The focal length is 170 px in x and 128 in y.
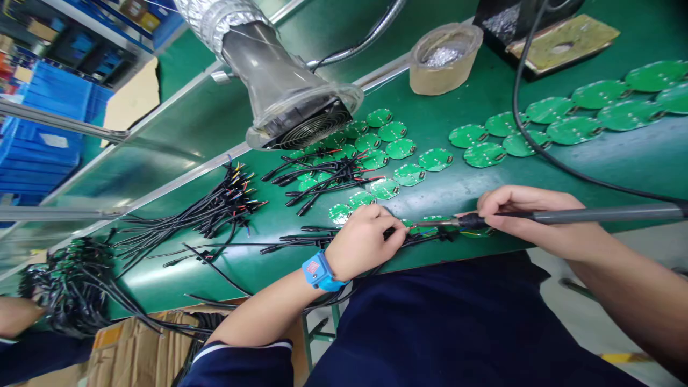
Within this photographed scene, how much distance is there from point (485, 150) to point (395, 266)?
0.241 meters

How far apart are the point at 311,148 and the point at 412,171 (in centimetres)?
19.9

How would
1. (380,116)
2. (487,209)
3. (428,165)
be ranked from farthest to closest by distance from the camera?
(380,116)
(428,165)
(487,209)

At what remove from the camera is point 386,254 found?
192 mm

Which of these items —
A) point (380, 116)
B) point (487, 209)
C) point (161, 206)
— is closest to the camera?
point (487, 209)

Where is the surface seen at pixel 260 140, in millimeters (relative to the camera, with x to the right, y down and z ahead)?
(-110, -95, 214)

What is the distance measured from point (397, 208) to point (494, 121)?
0.662 feet

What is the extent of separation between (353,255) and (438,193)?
0.532 feet

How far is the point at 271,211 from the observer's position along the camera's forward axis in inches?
13.56

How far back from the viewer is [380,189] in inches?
10.41

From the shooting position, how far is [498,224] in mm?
153

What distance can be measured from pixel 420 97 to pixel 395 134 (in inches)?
3.53

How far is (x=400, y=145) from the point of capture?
266 millimetres

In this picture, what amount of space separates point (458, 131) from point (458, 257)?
228mm

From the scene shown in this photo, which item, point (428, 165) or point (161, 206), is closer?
point (428, 165)

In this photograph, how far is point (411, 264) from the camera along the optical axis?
23.2 cm

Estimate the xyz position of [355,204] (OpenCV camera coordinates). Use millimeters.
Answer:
(13, 16, 276)

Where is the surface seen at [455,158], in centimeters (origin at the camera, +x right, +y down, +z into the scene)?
(15.2, -7.1, 23.7)

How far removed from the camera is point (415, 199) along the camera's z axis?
24.7 centimetres

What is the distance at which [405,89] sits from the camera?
285 mm

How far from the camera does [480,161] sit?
0.224 meters

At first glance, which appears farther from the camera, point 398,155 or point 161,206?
point 161,206
